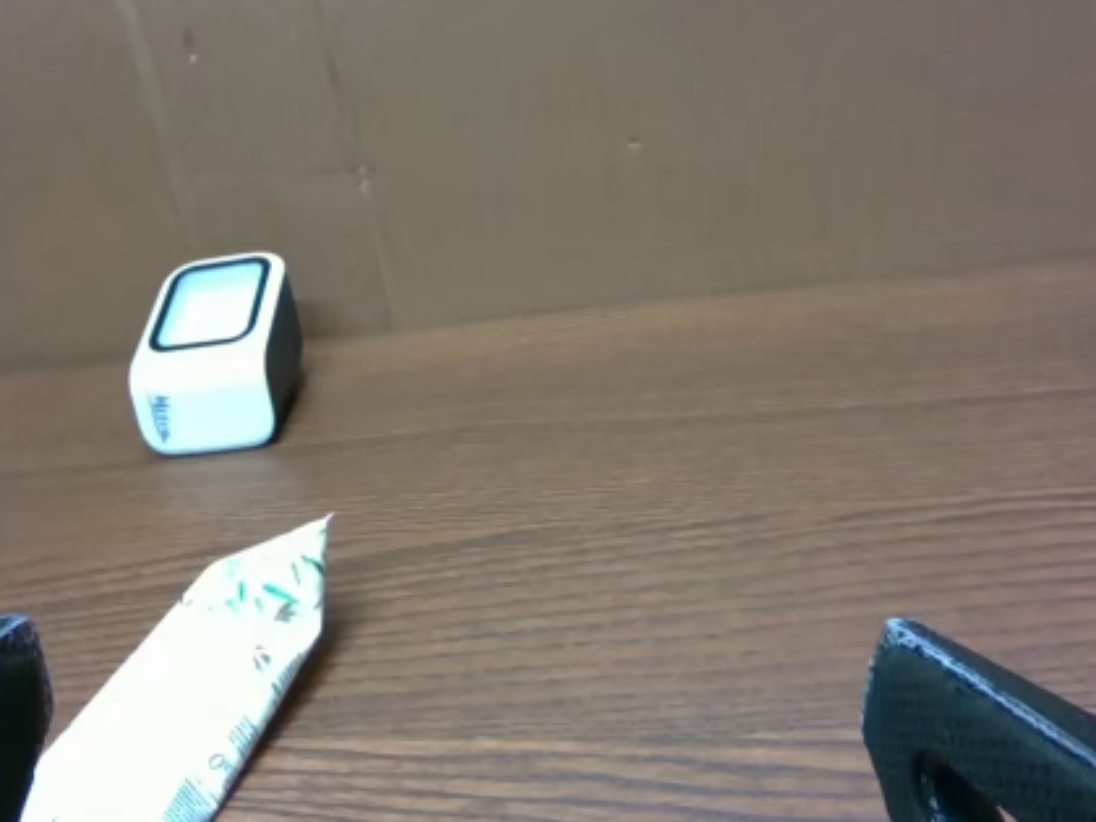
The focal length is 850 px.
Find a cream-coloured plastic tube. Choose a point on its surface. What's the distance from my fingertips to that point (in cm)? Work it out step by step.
Where the fingertips would meet: at (450, 665), depth ≈ 9.5 cm
Cream-coloured plastic tube: at (142, 763), depth ≈ 27.9 cm
Ahead = object depth − fingertip depth = 27.9 − 9.5 = 18.4 cm
Right of the fingertips ≈ -10.3 cm
Down from the fingertips ≈ 10.1 cm
Straight-line distance = √(ahead² + right² + down²) = √(18.4² + (-10.3)² + 10.1²) = 23.4 cm
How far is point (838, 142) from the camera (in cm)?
54.7
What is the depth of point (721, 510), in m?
0.393
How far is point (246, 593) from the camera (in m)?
0.333
